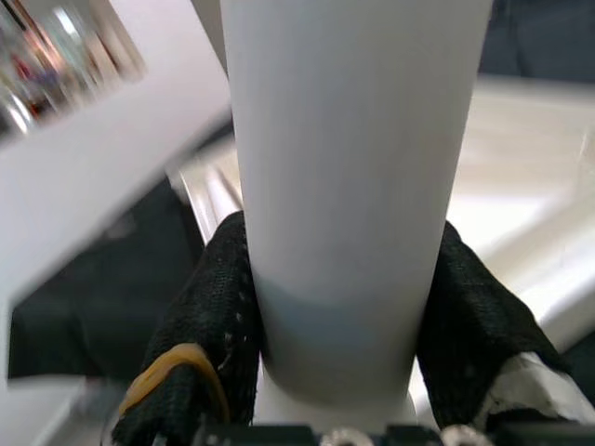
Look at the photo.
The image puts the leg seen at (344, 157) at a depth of 2.0 inches.
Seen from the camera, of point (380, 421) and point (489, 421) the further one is point (380, 421).
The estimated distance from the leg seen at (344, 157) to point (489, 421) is 1.8 inches.
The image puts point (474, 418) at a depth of 2.3 inches.
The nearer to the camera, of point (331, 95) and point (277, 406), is point (331, 95).
